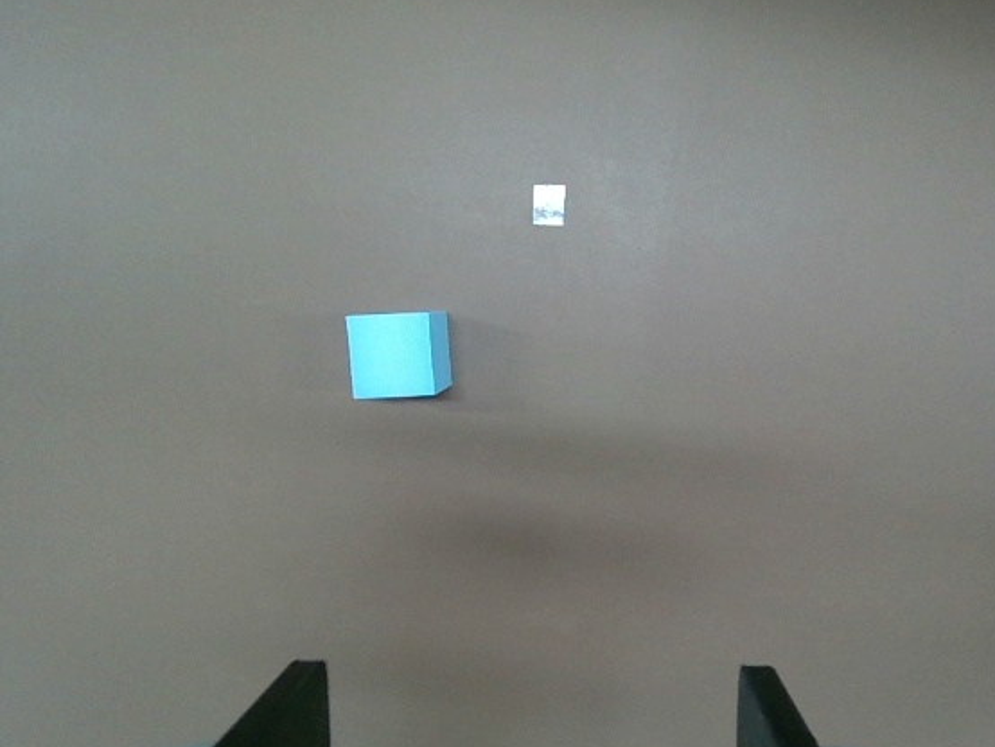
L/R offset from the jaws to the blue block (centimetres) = left: 12.1
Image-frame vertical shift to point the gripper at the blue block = up
